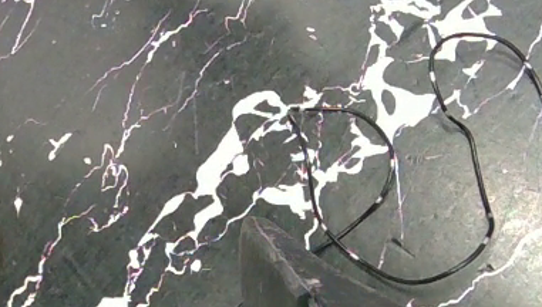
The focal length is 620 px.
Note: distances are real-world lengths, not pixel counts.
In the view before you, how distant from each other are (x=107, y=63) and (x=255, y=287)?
0.586 ft

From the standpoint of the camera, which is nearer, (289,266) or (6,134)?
(289,266)

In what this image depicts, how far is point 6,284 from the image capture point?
269 mm

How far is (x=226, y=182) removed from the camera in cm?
24.6

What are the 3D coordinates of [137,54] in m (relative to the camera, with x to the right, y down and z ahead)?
(-0.061, -0.045, 0.275)

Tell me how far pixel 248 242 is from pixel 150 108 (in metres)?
0.140

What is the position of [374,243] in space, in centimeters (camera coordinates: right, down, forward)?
(3.4, 3.1, 22.4)

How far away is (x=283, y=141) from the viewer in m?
0.243

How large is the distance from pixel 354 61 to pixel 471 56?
0.129 feet

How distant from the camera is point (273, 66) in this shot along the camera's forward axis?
252mm

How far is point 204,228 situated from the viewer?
9.63 inches

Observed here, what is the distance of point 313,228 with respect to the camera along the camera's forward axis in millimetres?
232

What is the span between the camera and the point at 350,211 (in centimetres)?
22.9

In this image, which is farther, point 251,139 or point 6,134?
point 6,134

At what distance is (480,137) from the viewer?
22.2cm

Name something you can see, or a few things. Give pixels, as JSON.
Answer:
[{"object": "thin black cable", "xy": [384, 149]}]

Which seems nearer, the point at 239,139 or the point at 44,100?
the point at 239,139

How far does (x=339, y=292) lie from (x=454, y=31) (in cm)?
15.9
